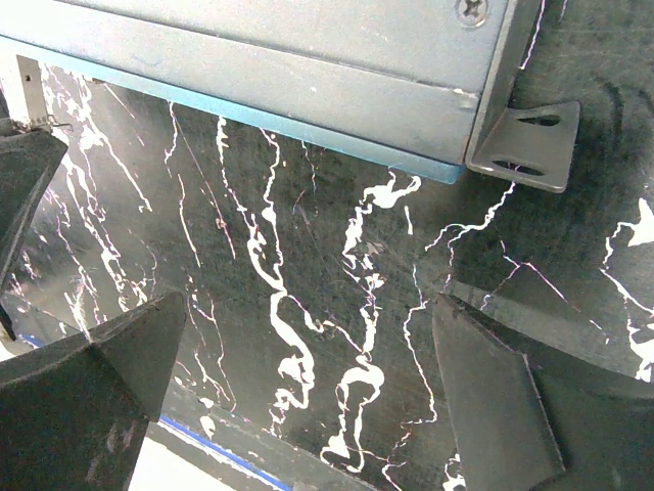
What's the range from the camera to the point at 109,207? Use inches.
10.0 inches
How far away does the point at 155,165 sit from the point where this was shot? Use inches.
8.4 inches
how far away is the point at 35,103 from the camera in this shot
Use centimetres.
18.4 centimetres
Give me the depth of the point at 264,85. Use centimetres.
10.8 centimetres
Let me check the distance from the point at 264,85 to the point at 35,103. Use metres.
0.133 metres
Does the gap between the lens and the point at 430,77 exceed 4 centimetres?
yes
